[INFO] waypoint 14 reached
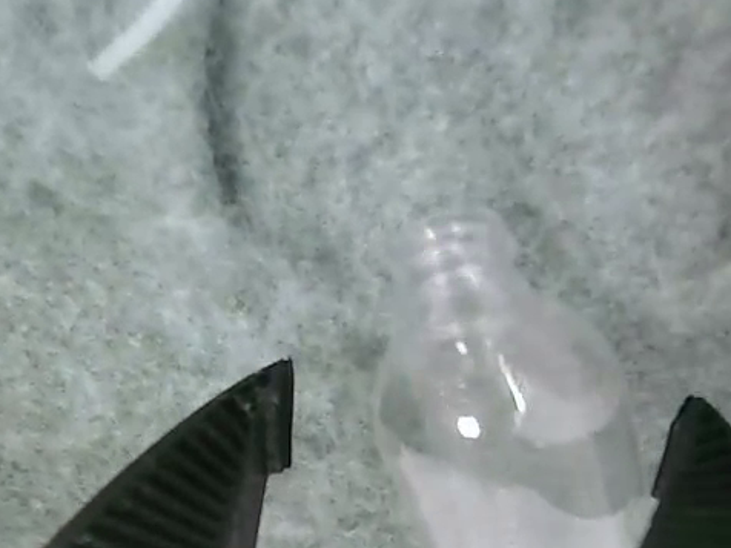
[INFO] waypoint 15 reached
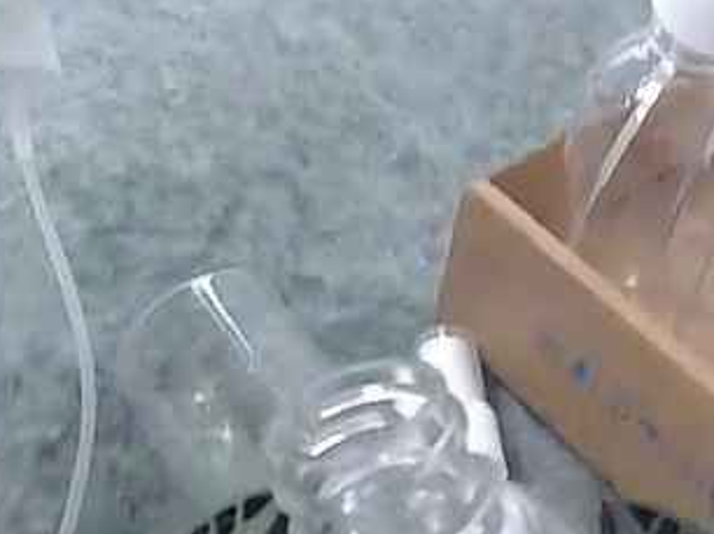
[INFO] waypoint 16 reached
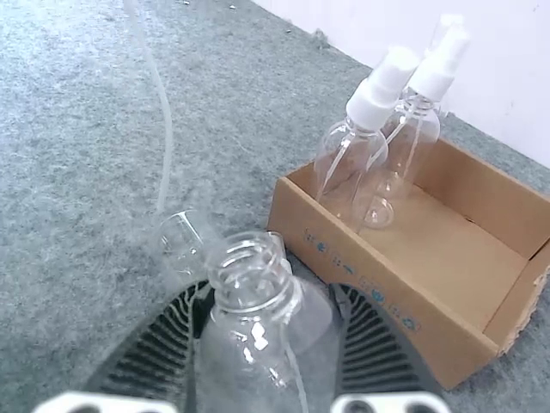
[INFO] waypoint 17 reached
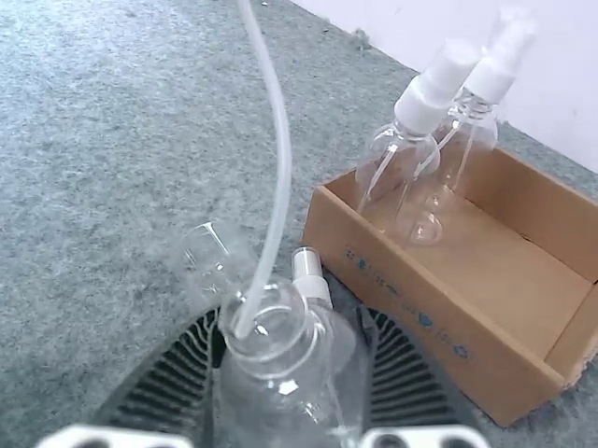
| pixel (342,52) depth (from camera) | 51.7 centimeters. |
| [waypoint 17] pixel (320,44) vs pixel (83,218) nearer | Pixel (83,218). |
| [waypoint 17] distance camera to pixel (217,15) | 53.0 centimeters. |
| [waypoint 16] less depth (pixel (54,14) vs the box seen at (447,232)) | The box seen at (447,232). |
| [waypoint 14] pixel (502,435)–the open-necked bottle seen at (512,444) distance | 0.3 centimeters. |
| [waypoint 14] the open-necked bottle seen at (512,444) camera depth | 13.9 centimeters. |
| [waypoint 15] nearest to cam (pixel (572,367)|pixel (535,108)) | Pixel (572,367). |
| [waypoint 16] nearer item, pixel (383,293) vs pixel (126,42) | Pixel (383,293). |
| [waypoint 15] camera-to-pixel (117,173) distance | 32.2 centimeters. |
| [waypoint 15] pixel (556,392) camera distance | 25.8 centimeters. |
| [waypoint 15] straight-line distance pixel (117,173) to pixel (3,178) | 3.1 centimeters. |
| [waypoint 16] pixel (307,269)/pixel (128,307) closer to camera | Pixel (128,307). |
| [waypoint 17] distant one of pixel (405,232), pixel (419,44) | Pixel (419,44). |
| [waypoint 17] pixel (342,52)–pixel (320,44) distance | 3.1 centimeters. |
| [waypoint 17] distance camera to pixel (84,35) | 44.1 centimeters. |
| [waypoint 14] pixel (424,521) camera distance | 15.2 centimeters. |
